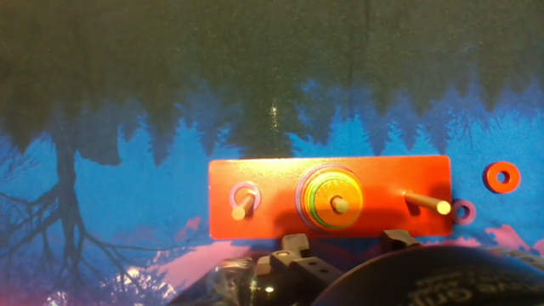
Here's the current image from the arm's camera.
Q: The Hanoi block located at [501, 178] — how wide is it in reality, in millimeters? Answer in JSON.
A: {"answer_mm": 28}
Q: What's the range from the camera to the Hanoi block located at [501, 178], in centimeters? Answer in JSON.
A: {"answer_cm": 29.6}
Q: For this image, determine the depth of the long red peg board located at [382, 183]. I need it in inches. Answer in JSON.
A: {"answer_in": 11.3}
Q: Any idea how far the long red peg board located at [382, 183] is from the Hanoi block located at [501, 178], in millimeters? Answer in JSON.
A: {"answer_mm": 93}
